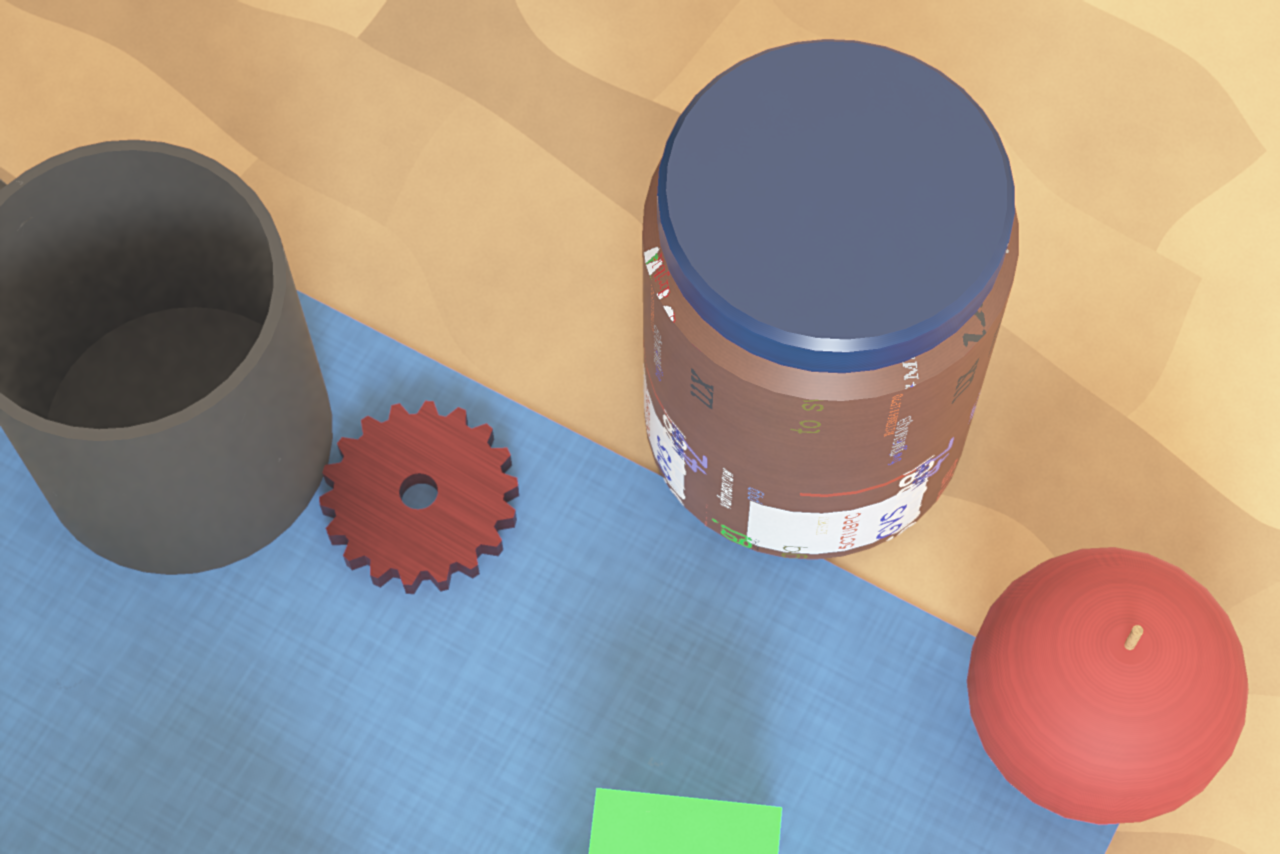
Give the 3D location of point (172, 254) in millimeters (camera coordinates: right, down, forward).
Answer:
(-123, -46, 625)

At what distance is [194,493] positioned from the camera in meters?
0.58

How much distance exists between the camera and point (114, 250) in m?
0.62

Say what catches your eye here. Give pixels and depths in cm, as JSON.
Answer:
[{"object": "jar", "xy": [822, 294], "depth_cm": 51.6}]

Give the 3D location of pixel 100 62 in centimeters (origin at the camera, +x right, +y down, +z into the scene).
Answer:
(-15.8, -10.7, 69.1)

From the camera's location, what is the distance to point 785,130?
533mm

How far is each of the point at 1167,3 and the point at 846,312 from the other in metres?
0.24

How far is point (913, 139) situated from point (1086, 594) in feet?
0.38

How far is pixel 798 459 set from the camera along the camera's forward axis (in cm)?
56.0

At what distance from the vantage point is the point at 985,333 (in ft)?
1.75

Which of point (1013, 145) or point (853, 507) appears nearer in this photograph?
point (853, 507)

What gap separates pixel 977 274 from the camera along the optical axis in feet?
1.70

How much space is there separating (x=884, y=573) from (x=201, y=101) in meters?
0.24

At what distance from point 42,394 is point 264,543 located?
0.07 metres

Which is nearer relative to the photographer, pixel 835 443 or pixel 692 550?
pixel 835 443

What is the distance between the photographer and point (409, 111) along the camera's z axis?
68.4cm

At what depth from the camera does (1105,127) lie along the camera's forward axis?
0.68 metres

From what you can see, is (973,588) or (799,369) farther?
(973,588)
